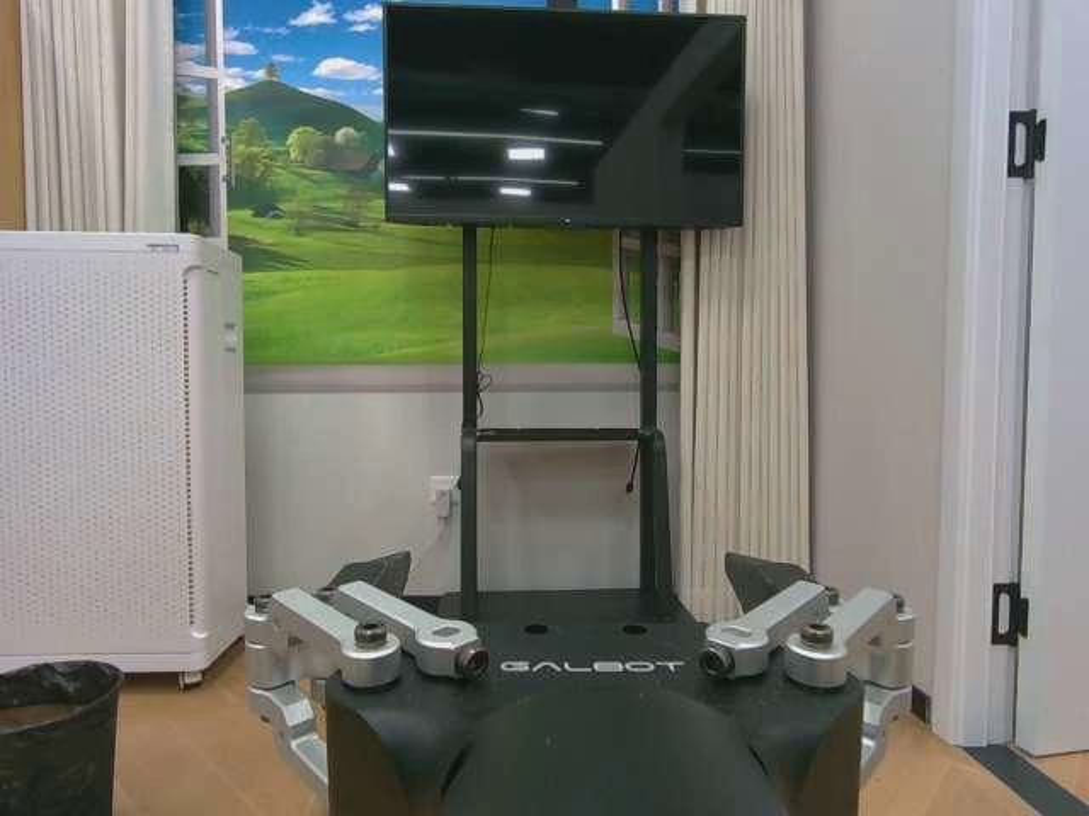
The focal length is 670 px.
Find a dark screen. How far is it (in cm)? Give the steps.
Location: (562, 114)
Edges: (384, 113), (741, 121)
Size in the image = √((741 - 384)² + (121 - 113)²) = 357 px
True size ≈ 95.7 cm
Distance = focal length × true size / size in the image = 670 × 95.7 / 357 = 179.6 cm
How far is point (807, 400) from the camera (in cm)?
193.8
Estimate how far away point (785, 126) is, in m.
1.881
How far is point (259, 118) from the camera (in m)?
1.976
